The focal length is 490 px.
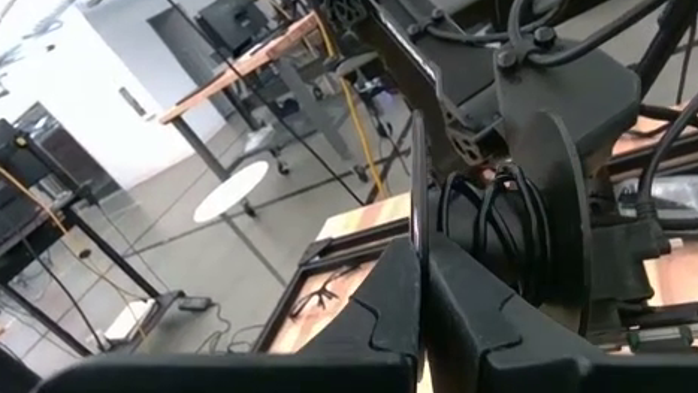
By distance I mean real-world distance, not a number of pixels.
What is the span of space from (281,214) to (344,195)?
0.580 m

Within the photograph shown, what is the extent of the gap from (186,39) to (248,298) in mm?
3352

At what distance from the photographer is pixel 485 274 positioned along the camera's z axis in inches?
3.24

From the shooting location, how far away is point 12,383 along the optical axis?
1.691 meters

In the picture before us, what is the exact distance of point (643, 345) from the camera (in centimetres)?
24.4

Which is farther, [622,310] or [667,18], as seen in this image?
[667,18]

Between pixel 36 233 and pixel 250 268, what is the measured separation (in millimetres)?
1123

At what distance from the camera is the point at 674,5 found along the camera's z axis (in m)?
0.463

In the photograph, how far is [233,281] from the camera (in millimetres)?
2977

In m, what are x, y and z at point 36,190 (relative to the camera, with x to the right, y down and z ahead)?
(-1.577, -0.033, 2.522)

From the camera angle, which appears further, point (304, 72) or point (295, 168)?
point (295, 168)

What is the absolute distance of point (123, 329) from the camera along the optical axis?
287.6cm

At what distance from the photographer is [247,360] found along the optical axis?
37 mm

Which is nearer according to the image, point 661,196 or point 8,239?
point 661,196

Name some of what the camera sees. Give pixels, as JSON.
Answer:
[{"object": "cord", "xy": [485, 214]}]

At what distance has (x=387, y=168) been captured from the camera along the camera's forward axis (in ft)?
9.554

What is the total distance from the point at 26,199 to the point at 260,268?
124.6cm

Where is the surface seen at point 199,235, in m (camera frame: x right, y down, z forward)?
(-1.211, 0.313, 4.031)
